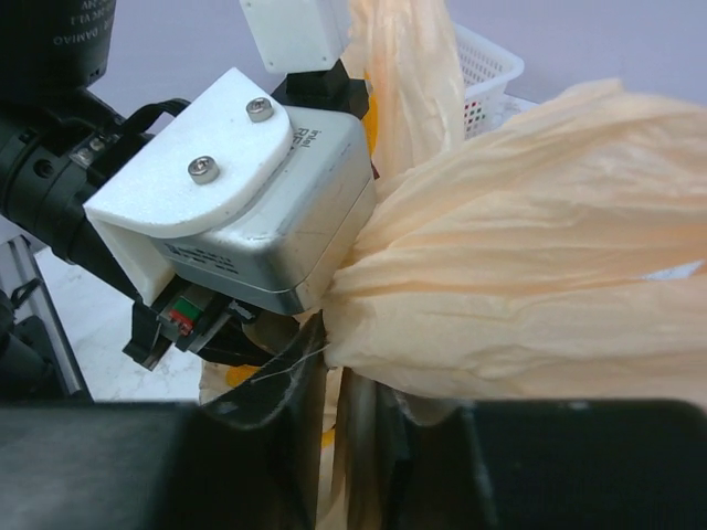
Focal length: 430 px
What depth would a depth sensor at the camera report for the spot at [243, 106]? Answer in centimetres.
9.3
How far does the spot at [157, 69] lie from the point of view of this shot? Answer in centimetres.
67.7
Could you tell me how far apart the spot at [643, 74] and the spot at [243, 106] really are? Answer in centimetres.
62.8
which one closer to camera, the spot at [298, 364] or the spot at [643, 74]?
spot at [298, 364]
What distance is the spot at [267, 404] from the camera at? Answer in centimetres.
7.6
